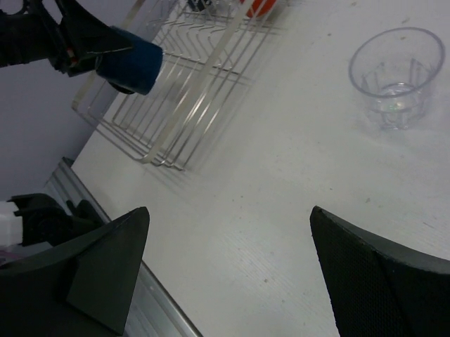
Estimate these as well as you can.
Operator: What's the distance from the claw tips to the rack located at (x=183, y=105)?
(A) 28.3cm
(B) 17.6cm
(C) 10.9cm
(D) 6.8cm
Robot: A
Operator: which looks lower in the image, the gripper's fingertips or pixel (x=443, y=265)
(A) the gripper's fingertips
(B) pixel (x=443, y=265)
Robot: B
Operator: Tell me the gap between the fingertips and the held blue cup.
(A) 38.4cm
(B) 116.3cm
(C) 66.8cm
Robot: A
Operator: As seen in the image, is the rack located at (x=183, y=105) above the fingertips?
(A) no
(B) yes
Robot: B
